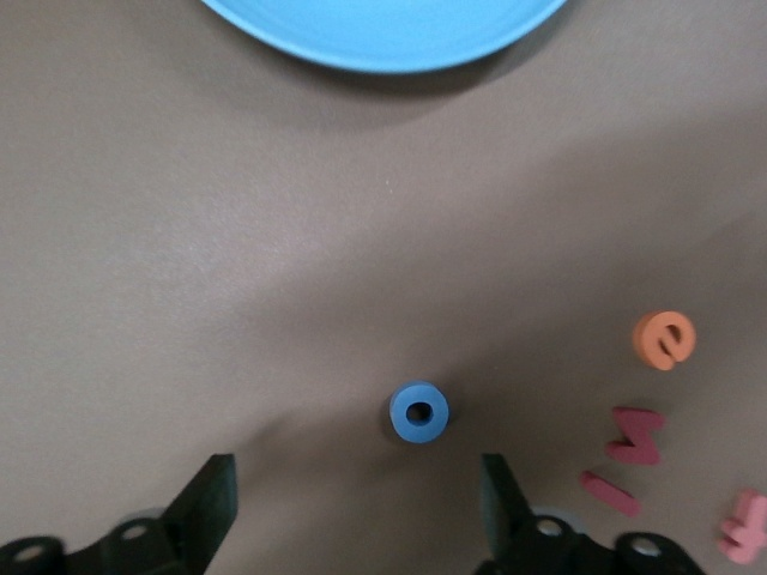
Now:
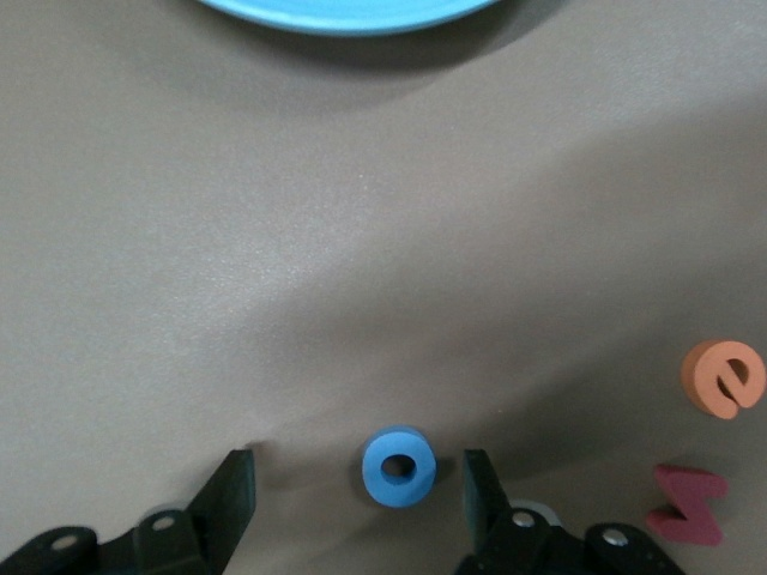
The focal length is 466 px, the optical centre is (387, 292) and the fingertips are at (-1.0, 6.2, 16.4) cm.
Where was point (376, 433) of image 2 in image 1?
[399, 387]
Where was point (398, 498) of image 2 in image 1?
[420, 436]
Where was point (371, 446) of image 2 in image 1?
[398, 397]
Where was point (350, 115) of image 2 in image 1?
[378, 132]
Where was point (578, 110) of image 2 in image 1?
[557, 130]
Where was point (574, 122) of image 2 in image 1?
[554, 139]
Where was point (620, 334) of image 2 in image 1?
[586, 307]
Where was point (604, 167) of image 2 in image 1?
[577, 174]
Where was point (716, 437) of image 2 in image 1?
[657, 384]
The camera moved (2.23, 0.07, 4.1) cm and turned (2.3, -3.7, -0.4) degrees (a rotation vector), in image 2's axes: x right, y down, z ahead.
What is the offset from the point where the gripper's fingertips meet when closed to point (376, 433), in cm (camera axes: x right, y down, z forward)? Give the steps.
Same point in image 1: (399, 387)
Lens distortion: small
With the camera's turn undone = (399, 387) rotated by (-2.3, 3.7, 0.4) degrees = (429, 407)
Parallax in x = 429 − 376 = 53 px
Pixels from centre = 429 − 387 = 42 px
Depth = (focal length × move right − pixels from centre × move ahead) / parallax = (466 × 2.23 − 42 × 4.1) / 53 = (1039.18 − 172.2) / 53 = 866.98 / 53 = 16.4 cm
Right of the camera = (x − centre x) × depth / focal length = (376 − 387) × 16.4 / 466 = -0.4 cm
Down from the camera = (y − centre y) × depth / focal length = (433 − 292) × 16.4 / 466 = 5.0 cm
From the fingertips = (right, down, depth) − fingertips = (-0.4, 5.0, 16.4) − (-1.0, 6.2, 16.4) = (0.6, -1.2, 0.0) cm
If I closed now, would that point be between the fingertips? maybe
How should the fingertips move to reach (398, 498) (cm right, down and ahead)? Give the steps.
Same point in image 1: (420, 436)
Lens distortion: small
With the camera's turn undone = (420, 436) rotated by (-2.3, 3.7, 0.4) degrees = (450, 458)
Parallax in x = 450 − 398 = 52 px
Pixels from centre = 450 − 387 = 63 px
Depth = (focal length × move right − pixels from centre × move ahead) / parallax = (466 × 2.23 − 63 × 4.1) / 52 = (1039.18 − 258.3) / 52 = 780.88 / 52 = 15.0 cm
Right of the camera = (x − centre x) × depth / focal length = (398 − 387) × 15.0 / 466 = 0.4 cm
Down from the camera = (y − centre y) × depth / focal length = (498 − 292) × 15.0 / 466 = 6.6 cm
From the fingertips = (right, down, depth) − fingertips = (0.4, 6.6, 15.0) − (-1.0, 6.2, 16.4) = (1.4, 0.4, -1.4) cm
If I closed now, would that point be between the fingertips? yes
